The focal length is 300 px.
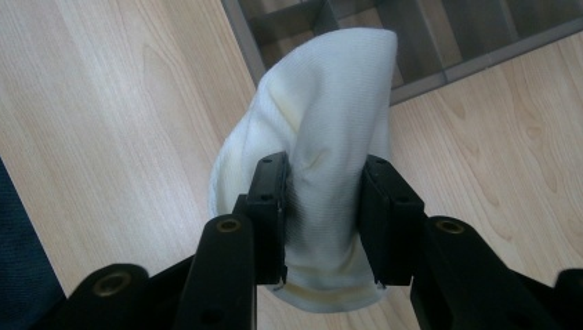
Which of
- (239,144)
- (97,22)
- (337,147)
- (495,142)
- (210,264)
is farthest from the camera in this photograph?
(495,142)

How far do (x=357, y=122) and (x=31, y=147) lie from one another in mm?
245

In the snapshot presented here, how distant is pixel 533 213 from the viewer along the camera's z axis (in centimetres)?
27.5

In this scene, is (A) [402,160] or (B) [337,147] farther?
(A) [402,160]

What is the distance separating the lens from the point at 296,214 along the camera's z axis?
9.5 cm

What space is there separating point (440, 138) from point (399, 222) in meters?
0.216

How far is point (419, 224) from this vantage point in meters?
0.074

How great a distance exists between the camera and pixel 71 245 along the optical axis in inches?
8.72

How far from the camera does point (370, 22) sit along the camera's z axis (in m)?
0.250

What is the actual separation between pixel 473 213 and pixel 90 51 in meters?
0.340

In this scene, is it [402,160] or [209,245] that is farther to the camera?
[402,160]

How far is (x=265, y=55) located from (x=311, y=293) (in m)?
0.190

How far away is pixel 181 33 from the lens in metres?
0.231

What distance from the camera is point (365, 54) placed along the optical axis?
0.095 metres

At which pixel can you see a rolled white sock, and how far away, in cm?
[323, 138], 9.2 cm

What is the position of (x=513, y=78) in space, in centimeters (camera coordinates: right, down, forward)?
(20.0, -7.8, 26.9)

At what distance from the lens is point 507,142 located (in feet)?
0.883

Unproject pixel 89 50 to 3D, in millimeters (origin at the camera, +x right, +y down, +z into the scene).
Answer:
(-151, -86, 223)
